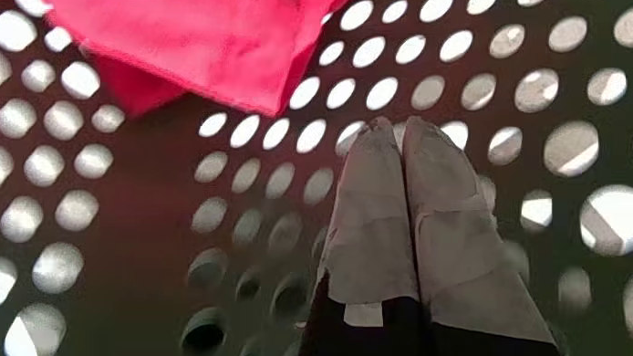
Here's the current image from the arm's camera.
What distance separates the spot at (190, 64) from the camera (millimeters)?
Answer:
287
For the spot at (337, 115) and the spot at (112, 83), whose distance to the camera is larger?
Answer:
spot at (112, 83)
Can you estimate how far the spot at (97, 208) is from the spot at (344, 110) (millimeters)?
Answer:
127
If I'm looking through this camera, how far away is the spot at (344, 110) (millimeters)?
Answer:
265
